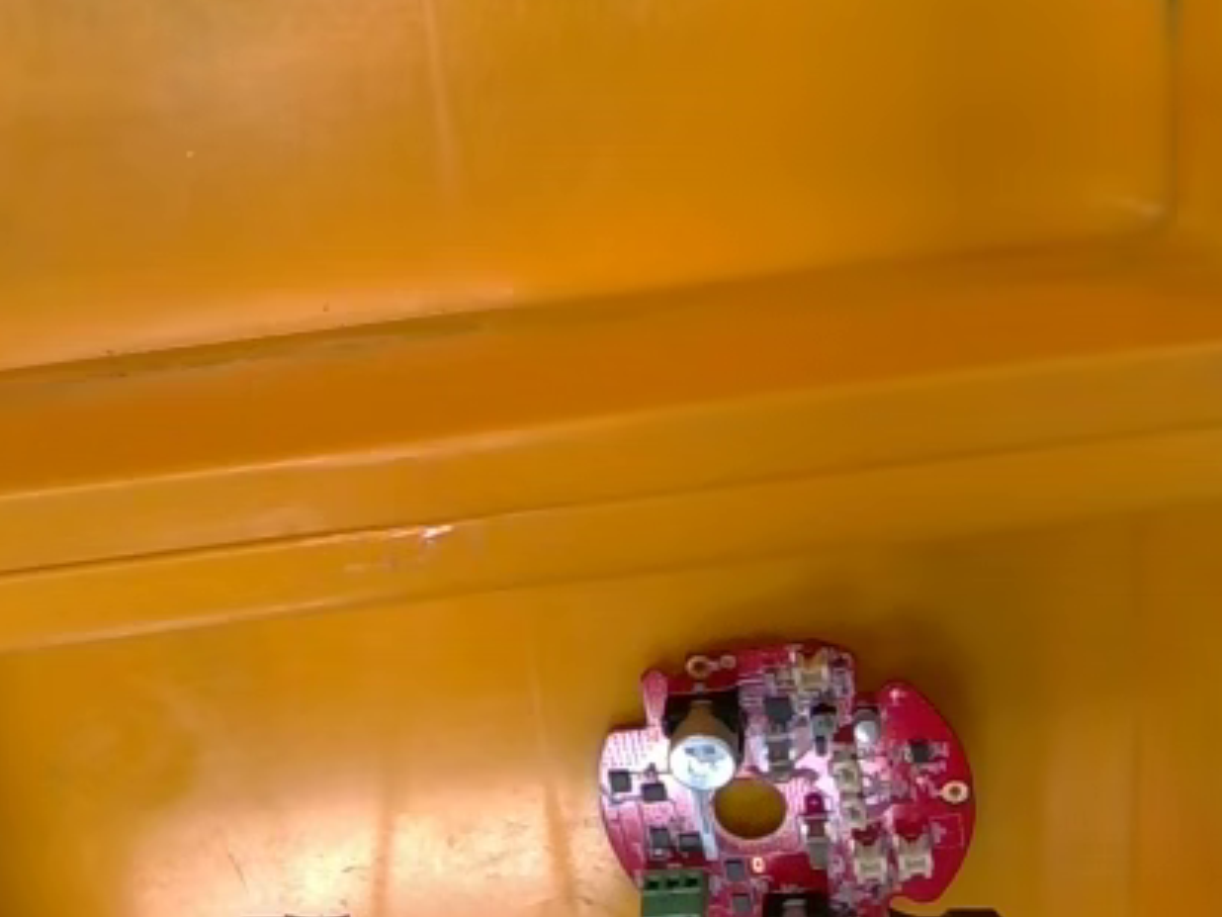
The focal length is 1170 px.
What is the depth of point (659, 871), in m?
0.293
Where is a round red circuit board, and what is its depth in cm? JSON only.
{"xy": [784, 799], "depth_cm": 28.3}
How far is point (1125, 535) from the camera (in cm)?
27.5
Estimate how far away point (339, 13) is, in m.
0.234
